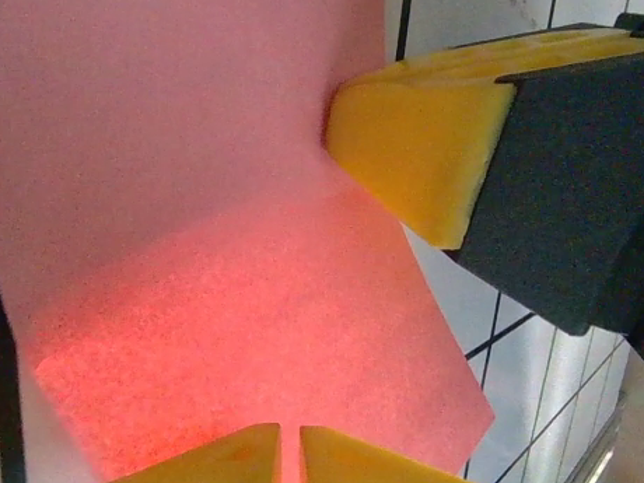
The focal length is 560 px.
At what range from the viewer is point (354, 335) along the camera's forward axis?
15.0 centimetres

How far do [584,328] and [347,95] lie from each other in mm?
69

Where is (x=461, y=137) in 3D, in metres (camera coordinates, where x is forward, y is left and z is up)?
(0.103, -0.025, 0.019)

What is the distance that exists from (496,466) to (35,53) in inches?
11.85

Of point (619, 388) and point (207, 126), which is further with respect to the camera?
point (619, 388)

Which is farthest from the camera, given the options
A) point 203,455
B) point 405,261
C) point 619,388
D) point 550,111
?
point 619,388

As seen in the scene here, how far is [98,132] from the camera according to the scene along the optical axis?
8.3 cm

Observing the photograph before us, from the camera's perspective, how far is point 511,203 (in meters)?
0.107

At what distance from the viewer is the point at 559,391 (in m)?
0.373

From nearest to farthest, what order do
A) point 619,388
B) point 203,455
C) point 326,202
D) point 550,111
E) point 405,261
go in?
point 203,455 < point 550,111 < point 326,202 < point 405,261 < point 619,388

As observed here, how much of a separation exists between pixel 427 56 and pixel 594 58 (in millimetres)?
40

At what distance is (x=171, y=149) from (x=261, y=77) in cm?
2.5

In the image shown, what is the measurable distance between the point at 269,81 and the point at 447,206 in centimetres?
4.2

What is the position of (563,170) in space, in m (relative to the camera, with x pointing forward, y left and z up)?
(0.103, -0.044, 0.013)

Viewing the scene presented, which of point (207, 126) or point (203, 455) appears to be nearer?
point (203, 455)

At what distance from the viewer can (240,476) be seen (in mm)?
71

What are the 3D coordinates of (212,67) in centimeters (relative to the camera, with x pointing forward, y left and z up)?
(9.8, 2.0, 3.1)

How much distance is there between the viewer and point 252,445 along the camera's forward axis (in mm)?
80

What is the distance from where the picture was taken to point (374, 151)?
117 mm

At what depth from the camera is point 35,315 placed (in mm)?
82

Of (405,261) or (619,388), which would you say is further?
(619,388)

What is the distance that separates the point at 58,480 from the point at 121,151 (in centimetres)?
5.8

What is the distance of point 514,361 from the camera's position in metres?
0.280
